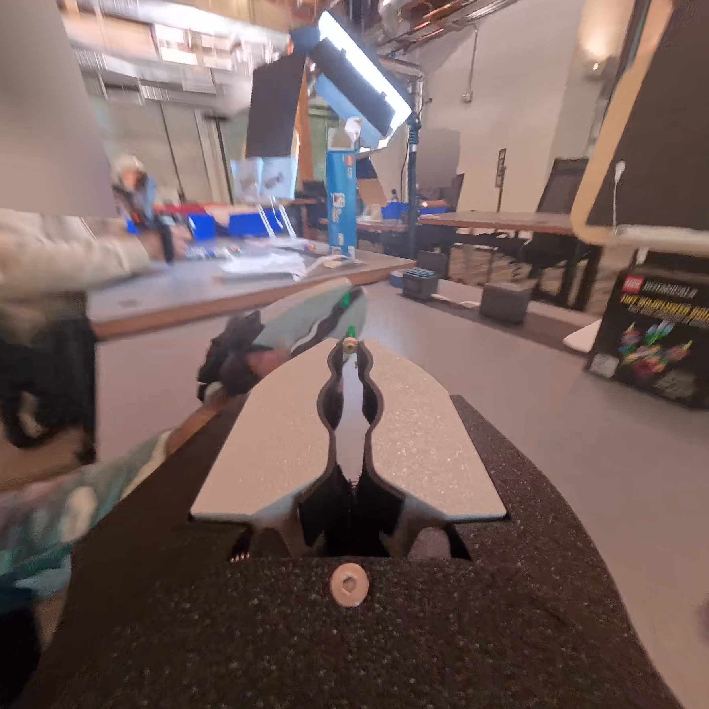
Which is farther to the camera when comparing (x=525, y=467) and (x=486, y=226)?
(x=486, y=226)

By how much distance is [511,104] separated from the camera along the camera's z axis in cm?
436.7

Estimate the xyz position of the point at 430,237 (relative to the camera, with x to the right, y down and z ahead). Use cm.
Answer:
(53.7, -81.8, 230.4)

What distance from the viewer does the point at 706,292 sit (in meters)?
0.312

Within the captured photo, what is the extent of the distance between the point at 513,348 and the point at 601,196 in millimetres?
237

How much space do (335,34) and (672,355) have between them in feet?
2.956

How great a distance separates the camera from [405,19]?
15.230 feet

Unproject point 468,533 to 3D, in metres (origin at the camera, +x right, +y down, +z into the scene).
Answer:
(0.022, 0.034, 0.060)

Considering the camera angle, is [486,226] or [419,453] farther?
[486,226]

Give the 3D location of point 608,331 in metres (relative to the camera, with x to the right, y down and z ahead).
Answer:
(0.306, -0.026, 0.387)

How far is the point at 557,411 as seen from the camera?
34.8 centimetres

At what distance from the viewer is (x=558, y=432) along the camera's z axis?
0.318m

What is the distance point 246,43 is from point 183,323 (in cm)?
623.2

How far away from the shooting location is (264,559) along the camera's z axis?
52 millimetres

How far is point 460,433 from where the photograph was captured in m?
0.083

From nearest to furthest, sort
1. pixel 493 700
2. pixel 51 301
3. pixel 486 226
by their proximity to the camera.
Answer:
pixel 493 700, pixel 51 301, pixel 486 226

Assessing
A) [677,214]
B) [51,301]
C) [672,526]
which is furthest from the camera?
[51,301]

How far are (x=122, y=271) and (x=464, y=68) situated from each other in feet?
19.438

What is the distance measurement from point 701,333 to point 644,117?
29.7 centimetres

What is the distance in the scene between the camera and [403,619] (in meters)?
0.045

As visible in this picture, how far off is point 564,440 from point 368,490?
0.309 m

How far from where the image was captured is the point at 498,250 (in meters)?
1.926

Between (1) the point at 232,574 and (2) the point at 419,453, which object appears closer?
(1) the point at 232,574
